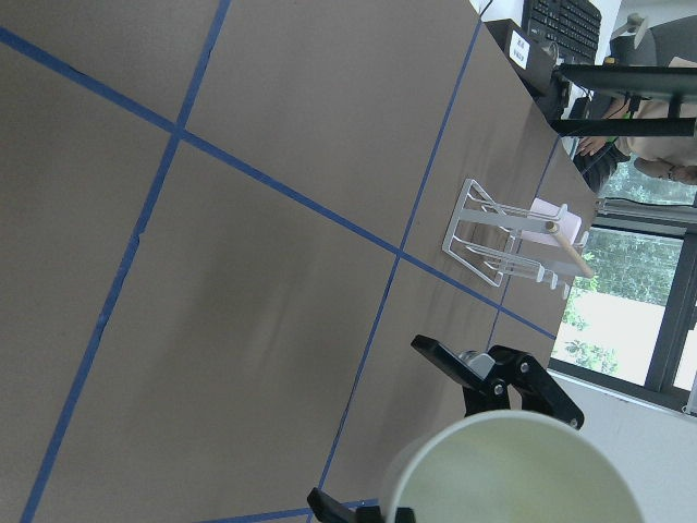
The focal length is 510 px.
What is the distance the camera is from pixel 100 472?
481mm

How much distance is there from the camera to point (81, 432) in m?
0.46

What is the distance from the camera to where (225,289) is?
547 mm

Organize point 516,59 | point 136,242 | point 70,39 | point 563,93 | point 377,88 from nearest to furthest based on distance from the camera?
point 70,39 < point 136,242 < point 377,88 < point 516,59 < point 563,93

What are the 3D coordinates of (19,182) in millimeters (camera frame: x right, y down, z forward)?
(-253, -63, 387)

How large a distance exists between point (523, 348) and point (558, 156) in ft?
1.48

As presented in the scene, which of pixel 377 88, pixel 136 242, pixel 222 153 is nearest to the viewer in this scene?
pixel 136 242

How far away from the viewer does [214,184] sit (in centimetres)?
51.2

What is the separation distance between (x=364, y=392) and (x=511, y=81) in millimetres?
609

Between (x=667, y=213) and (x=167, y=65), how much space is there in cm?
127.1

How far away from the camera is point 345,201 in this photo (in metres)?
0.66

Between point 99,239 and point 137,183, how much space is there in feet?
0.19

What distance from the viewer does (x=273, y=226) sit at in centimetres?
57.9

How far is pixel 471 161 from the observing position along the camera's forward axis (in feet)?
2.85

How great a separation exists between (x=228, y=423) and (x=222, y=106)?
1.152ft

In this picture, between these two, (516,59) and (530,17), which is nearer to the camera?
(516,59)

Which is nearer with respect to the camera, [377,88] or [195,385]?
[195,385]

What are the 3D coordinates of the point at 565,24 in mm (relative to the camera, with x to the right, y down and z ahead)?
(525, -582, 1226)

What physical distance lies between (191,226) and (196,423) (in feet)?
0.71

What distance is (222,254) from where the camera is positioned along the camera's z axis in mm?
535

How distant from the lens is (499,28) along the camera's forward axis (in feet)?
3.15

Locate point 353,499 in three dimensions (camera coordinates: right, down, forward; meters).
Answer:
(0.007, 0.373, 0.804)

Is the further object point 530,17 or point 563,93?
point 563,93
